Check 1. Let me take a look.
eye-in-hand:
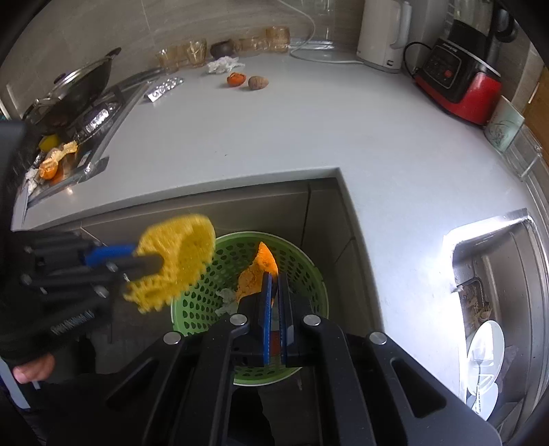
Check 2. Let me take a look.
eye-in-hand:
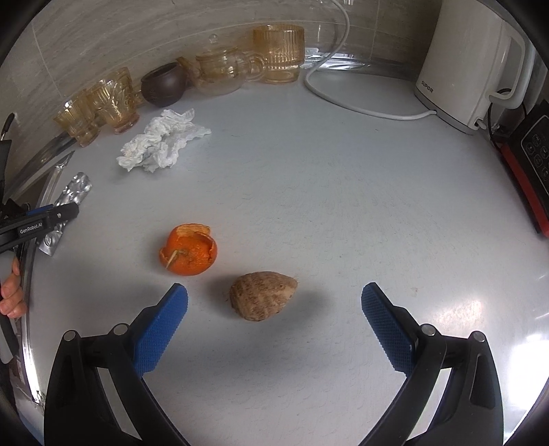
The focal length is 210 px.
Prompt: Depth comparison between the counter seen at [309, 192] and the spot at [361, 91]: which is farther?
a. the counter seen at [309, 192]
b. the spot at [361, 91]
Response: b

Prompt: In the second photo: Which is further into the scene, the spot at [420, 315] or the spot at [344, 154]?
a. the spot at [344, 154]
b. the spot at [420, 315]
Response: a

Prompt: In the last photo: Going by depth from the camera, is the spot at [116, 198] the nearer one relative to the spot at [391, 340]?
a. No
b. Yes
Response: a

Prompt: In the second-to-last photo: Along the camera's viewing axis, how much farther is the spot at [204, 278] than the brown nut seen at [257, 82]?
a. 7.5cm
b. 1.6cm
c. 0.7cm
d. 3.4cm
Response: a

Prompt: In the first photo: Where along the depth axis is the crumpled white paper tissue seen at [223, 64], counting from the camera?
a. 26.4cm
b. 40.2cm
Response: b

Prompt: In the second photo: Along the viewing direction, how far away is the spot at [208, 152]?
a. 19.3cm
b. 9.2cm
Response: a

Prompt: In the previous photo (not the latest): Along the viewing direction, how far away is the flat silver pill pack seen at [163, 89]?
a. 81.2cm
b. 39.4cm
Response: b

